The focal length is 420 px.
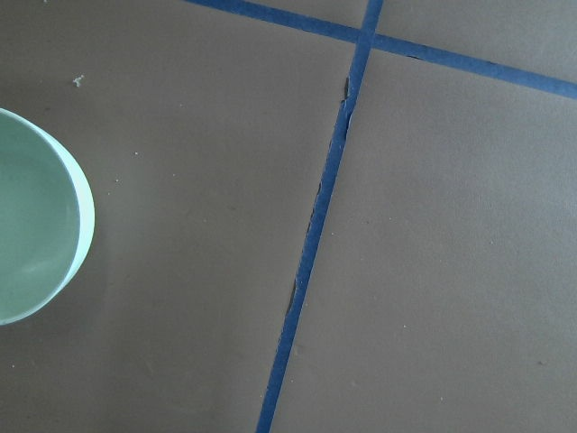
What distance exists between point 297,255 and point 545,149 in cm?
18.9

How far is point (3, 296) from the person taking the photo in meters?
0.28

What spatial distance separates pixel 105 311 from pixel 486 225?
0.28m

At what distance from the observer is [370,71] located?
0.29m

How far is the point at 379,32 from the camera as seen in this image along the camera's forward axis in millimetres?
287

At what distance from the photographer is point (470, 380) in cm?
30.5

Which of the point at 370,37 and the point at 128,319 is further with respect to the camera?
the point at 128,319

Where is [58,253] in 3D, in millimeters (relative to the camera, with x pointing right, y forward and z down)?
(-161, 290, 27)

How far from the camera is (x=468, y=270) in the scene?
0.30m

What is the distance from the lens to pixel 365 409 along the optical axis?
308mm

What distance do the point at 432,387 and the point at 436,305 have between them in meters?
0.06

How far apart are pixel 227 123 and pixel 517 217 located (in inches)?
8.48

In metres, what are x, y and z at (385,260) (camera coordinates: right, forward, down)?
(0.069, 0.300, 0.032)

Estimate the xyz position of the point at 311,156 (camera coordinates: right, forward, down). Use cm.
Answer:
(1.5, 29.5, -4.2)

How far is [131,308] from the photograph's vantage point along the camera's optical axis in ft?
1.01

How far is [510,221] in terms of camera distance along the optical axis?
11.62 inches

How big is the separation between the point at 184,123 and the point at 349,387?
0.23 m

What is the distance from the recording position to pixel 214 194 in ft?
0.98

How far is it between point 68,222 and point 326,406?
0.23 m
